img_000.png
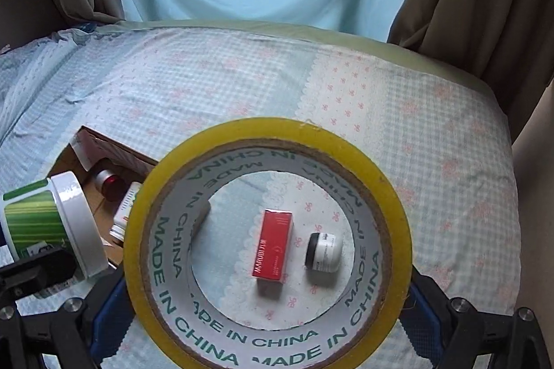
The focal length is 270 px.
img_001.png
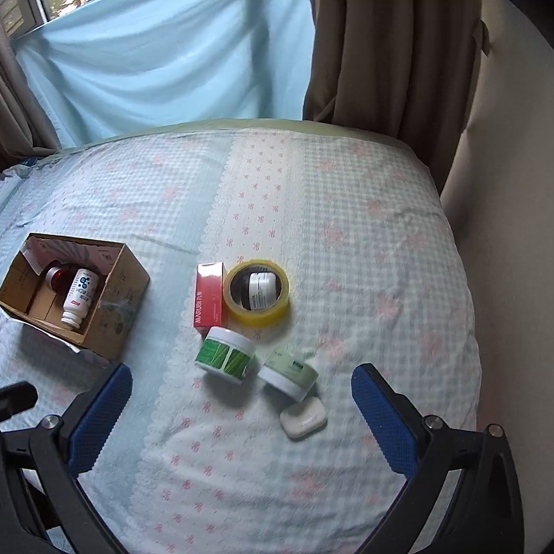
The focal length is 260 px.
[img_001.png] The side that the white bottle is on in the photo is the left.
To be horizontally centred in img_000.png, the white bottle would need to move right.
